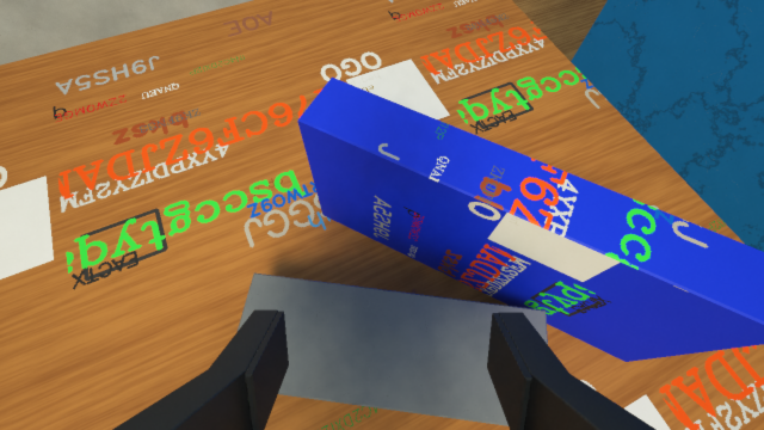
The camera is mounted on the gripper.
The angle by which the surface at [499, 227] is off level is 90 degrees.
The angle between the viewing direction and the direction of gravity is 26 degrees.
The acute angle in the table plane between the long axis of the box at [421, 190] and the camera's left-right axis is 27 degrees.
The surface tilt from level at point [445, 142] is 0 degrees.
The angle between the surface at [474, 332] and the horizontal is 0 degrees.
